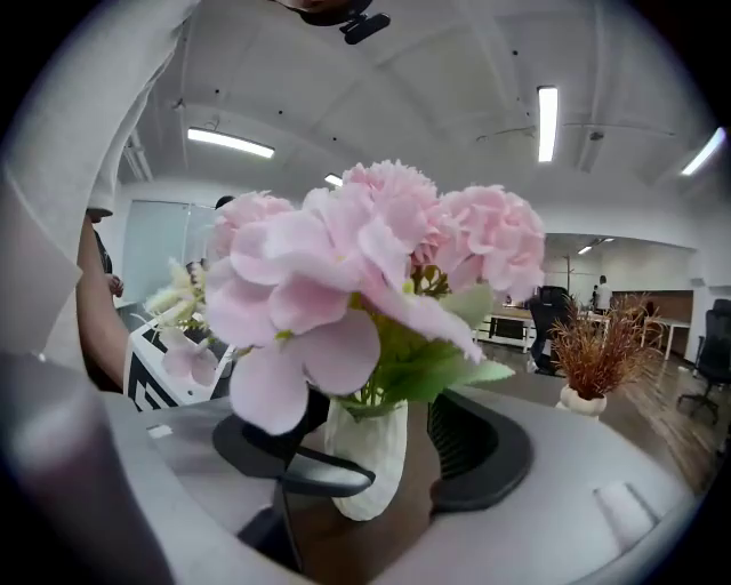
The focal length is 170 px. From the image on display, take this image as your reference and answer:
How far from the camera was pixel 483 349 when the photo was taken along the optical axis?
2.59 metres

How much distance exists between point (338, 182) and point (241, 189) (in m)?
1.91

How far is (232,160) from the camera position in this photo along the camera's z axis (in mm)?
2200

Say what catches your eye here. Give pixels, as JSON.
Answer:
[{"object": "flower heads", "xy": [366, 273]}]

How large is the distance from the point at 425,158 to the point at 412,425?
396.0 cm

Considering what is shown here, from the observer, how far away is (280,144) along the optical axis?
228.3cm

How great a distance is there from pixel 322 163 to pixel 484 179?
3429 millimetres

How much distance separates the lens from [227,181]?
231.2cm

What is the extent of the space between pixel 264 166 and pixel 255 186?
0.47 metres

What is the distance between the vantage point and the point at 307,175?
320.9cm

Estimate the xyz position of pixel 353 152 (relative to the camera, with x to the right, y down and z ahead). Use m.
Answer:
(-0.228, -2.714, 2.676)

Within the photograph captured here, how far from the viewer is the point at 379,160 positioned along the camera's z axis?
2888 mm

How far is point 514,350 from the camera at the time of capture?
7.809 ft

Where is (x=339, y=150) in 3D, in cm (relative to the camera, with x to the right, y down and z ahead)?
(-47.6, -270.9, 259.7)

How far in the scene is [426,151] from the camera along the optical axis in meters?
2.54
